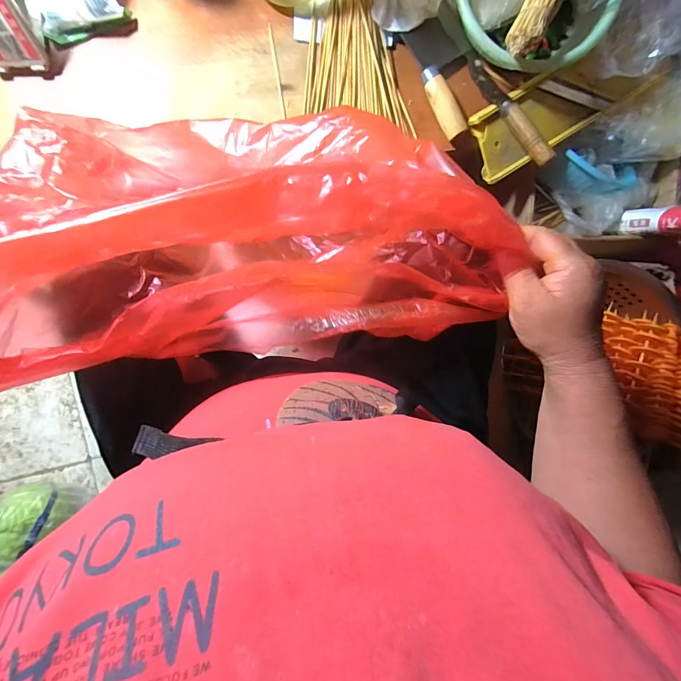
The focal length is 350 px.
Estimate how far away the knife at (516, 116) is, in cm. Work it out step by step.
Opposite edges: (467, 57), (548, 162)
Actual size parallel to the image plane ≈ 18.7 cm
Apparent size = √((548 − 467)² + (162 − 57)²) = 133 px
Depth = focal length × actual size / apparent size = 350 × 18.7 / 133 = 49.2 cm
